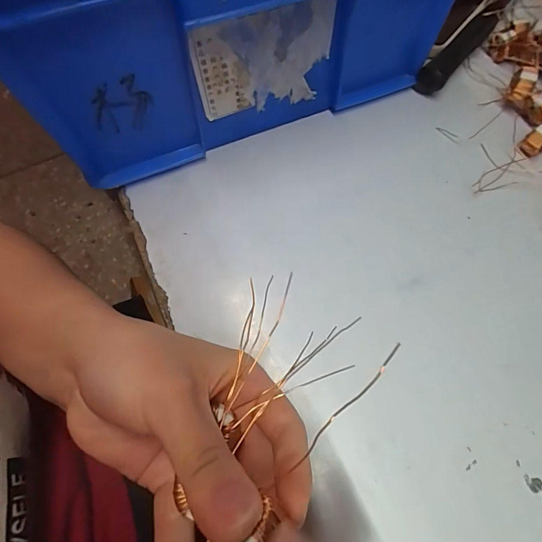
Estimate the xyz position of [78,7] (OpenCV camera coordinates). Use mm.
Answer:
(-87, -119, 159)

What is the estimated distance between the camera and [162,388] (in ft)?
0.462

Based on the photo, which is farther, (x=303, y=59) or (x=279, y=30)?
(x=303, y=59)

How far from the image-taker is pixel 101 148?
9.33 inches

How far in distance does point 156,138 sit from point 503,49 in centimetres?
31.5

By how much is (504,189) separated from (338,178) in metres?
0.125

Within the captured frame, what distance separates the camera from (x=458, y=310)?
227 mm

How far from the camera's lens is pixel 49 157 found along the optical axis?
1178 mm

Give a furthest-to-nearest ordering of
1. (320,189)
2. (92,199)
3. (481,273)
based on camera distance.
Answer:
1. (92,199)
2. (320,189)
3. (481,273)

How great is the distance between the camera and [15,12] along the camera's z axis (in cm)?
15.4

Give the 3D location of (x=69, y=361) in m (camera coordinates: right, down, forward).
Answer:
(-0.089, 0.040, 0.161)

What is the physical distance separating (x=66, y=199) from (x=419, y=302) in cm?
119.2

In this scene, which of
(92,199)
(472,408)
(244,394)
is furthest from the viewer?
(92,199)

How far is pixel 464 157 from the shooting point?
277 millimetres

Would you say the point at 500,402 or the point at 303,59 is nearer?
the point at 500,402

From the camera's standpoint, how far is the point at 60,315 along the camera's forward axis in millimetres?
180

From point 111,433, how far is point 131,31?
194mm

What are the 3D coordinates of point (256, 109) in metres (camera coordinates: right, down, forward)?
(-0.011, -0.124, 0.268)

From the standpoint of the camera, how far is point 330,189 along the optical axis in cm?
27.0

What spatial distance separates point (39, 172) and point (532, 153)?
1.365 metres

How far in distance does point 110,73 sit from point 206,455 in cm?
20.1

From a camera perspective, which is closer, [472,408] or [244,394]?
[244,394]

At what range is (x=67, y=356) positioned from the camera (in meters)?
0.162
